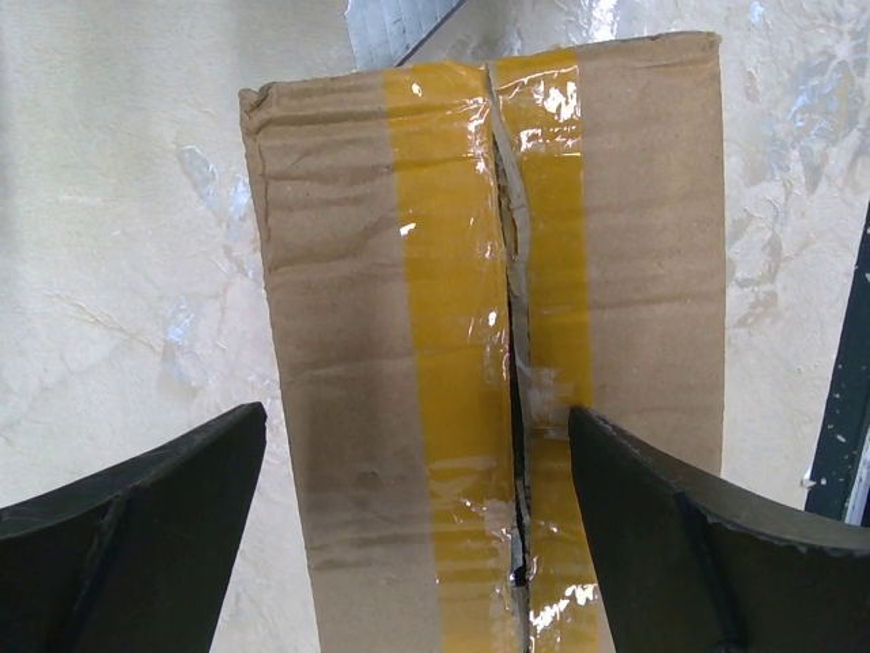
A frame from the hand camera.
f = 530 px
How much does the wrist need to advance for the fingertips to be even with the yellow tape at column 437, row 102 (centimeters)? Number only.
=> 3.4
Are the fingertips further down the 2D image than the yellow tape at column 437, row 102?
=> yes
